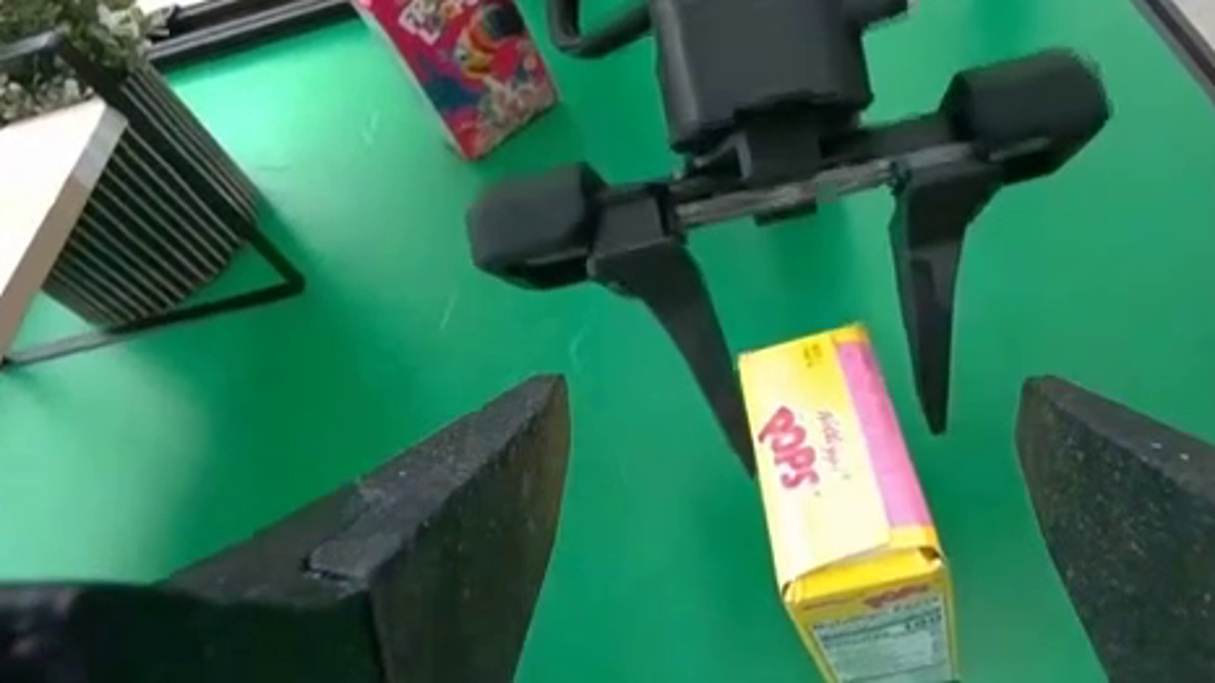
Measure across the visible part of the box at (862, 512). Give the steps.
True span ≈ 3.8 cm
Edge pixels: (769, 536), (921, 498)
Span in pixels = sqrt((921 - 769)^2 + (536 - 498)^2) = 157 px
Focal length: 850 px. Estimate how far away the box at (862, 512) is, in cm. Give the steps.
Distance from the camera = focal length * true span / span in pixels = 850 * 3.8 / 157 = 20.6 cm
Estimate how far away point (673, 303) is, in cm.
24.7
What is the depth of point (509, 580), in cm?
8.5
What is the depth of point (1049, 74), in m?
0.235
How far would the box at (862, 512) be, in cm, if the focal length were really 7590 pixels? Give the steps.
Distance from the camera = focal length * true span / span in pixels = 7590 * 3.8 / 157 = 183.7 cm
